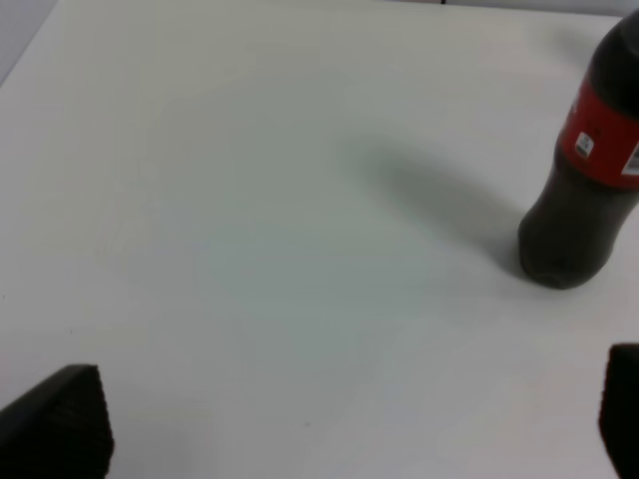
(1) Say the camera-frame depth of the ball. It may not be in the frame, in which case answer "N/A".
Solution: N/A
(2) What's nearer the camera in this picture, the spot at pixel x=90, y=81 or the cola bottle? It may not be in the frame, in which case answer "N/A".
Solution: That's the cola bottle.
